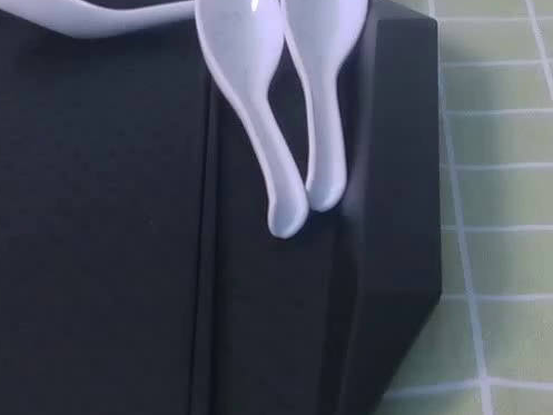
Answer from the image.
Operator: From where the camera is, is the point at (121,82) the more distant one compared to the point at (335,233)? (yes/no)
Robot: Yes
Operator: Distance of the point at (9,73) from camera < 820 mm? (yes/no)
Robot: Yes
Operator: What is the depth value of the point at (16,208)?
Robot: I'd say 378 mm.
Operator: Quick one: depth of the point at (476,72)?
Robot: 428 mm.
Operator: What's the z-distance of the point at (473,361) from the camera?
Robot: I'd say 304 mm.
